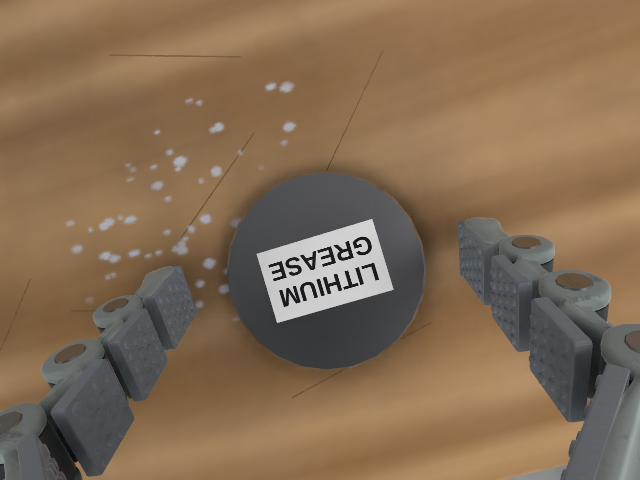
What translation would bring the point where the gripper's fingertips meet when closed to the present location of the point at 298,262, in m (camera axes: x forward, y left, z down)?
(0.015, 0.009, -0.004)

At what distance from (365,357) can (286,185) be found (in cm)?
7.8

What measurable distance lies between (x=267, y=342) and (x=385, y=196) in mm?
78

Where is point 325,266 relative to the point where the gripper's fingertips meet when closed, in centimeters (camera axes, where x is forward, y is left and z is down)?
(1.4, -0.2, -0.3)

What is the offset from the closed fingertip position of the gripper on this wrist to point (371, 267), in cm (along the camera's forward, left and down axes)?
(1.3, -2.1, -0.2)

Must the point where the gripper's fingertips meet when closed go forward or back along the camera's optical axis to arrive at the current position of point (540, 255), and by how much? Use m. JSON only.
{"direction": "back", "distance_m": 0.037}

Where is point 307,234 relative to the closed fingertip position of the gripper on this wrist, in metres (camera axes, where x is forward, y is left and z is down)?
(0.015, 0.005, -0.016)

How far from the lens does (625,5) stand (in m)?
0.16

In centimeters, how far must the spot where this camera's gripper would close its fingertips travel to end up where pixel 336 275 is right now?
1.6

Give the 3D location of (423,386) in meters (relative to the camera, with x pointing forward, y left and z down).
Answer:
(0.172, -0.045, 0.063)

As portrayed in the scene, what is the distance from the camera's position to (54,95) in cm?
18.5

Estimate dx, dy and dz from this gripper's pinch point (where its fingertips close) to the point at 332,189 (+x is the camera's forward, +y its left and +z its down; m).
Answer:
(0.014, -0.005, -0.034)

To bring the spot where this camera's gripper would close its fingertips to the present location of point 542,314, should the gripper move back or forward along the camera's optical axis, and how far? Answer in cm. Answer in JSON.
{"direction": "back", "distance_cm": 5.8}

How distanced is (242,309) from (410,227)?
7.7 cm

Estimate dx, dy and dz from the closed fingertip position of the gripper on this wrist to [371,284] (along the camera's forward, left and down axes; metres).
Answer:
(0.013, -0.021, 0.005)

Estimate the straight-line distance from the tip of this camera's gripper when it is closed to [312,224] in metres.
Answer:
0.03

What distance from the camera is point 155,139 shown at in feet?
0.59

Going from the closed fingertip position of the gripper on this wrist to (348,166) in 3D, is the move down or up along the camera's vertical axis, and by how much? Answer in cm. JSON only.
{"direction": "up", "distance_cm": 4.6}

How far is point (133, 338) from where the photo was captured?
4.64 inches

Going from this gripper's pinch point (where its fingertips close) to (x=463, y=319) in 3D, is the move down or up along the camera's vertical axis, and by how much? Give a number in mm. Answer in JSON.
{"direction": "down", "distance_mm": 20}
